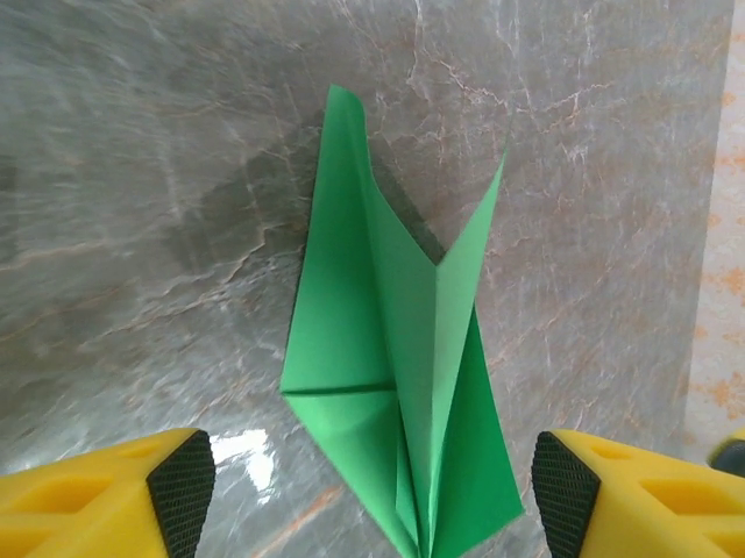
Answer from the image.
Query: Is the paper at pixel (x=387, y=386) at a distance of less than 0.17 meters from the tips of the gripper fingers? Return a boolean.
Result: True
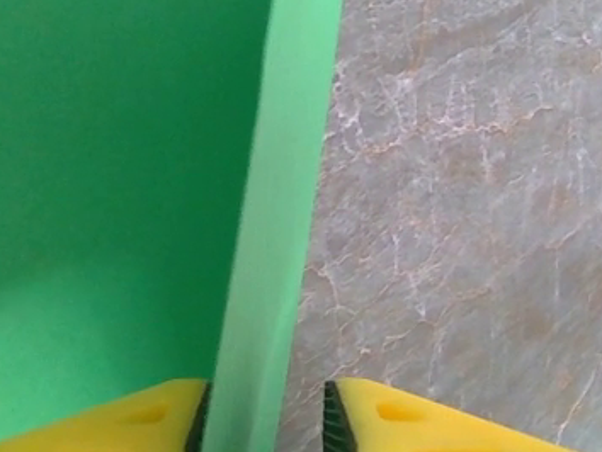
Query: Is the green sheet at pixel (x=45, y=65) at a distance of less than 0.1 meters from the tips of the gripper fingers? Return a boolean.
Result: True
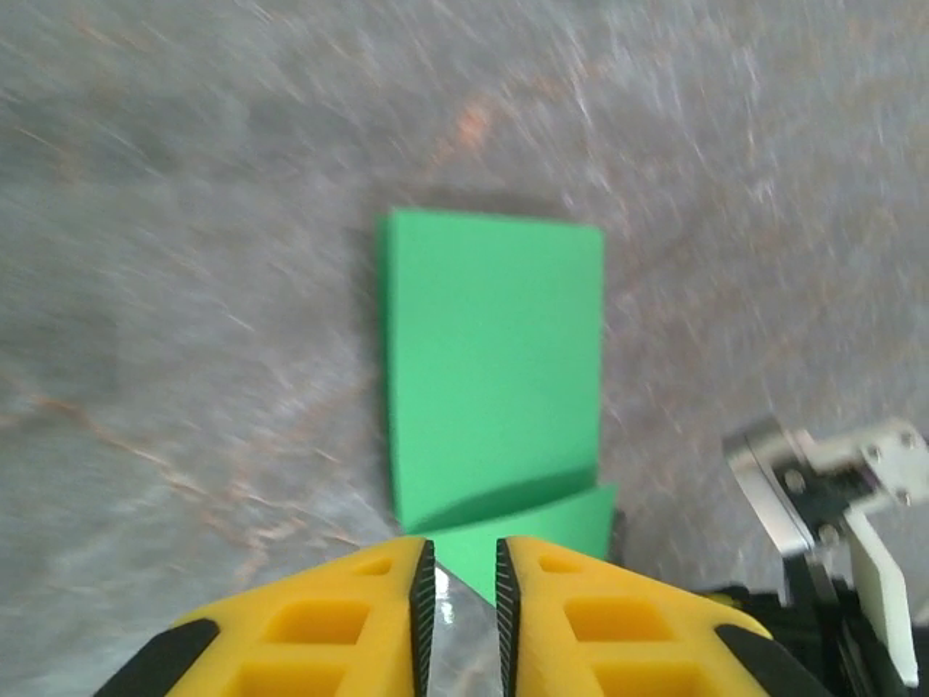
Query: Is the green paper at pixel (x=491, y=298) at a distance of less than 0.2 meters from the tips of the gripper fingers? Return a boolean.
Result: True
